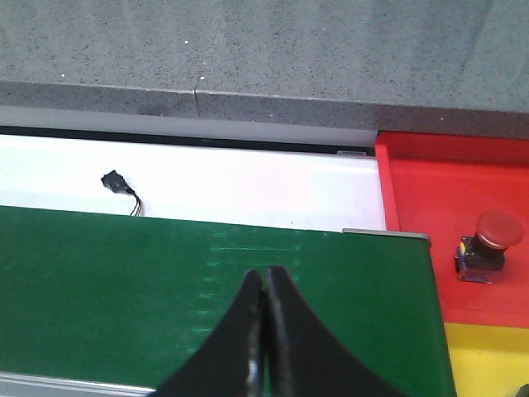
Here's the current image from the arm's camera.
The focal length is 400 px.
To be in line with the yellow tray at (489, 356), the fingertips should slide 197 millimeters right.
The gap from the gripper tips to the red tray at (440, 179) is around 434 millimeters.
